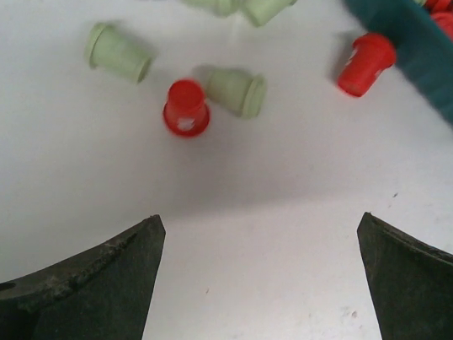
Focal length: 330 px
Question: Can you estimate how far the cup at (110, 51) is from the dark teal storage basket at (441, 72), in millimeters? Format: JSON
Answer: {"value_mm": 245}

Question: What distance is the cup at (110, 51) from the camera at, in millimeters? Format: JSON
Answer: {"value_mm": 239}

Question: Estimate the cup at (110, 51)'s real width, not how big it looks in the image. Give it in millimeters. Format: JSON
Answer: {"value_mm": 28}

